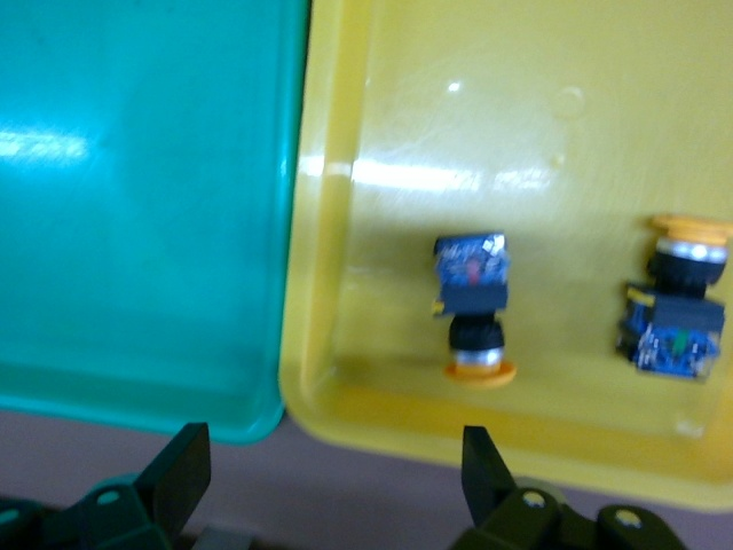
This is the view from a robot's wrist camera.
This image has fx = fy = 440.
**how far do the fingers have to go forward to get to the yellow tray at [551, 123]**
3.3 in

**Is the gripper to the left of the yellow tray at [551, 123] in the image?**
yes

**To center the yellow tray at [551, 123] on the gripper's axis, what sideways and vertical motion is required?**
4.2 in to the right, then 5.2 in up

